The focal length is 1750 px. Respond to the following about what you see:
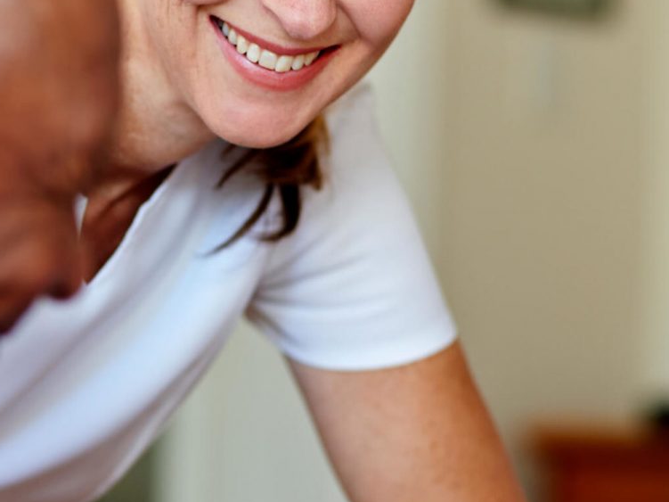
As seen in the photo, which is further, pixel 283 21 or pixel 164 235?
pixel 164 235

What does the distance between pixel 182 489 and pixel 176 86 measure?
6.84 feet

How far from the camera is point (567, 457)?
3425 mm

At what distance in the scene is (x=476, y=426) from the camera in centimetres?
154

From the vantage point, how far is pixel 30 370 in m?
1.37

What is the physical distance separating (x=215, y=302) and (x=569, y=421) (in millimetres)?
2345

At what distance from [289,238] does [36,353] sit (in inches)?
10.3

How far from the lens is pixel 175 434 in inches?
130

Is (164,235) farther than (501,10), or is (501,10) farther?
(501,10)

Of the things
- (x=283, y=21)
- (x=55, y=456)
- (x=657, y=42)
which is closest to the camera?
(x=283, y=21)

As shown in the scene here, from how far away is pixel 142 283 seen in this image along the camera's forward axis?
1.43 m

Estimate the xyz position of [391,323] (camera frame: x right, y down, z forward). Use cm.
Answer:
(5, 6, 152)

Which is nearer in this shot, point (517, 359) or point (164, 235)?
point (164, 235)

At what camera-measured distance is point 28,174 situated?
60cm

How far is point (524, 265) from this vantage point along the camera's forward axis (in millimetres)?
3603

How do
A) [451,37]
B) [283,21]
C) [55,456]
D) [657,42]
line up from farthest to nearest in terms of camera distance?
[657,42]
[451,37]
[55,456]
[283,21]

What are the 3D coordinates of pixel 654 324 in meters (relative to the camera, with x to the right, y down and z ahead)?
(0.73, 0.17, 4.05)

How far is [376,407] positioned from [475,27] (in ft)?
6.32

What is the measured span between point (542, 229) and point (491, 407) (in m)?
0.39

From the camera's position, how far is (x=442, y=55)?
3.21m

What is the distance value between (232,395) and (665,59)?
1.44 m

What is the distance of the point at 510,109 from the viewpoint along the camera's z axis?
11.5 ft

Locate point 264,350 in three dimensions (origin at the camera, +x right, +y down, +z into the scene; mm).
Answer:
(-125, 177, 3109)
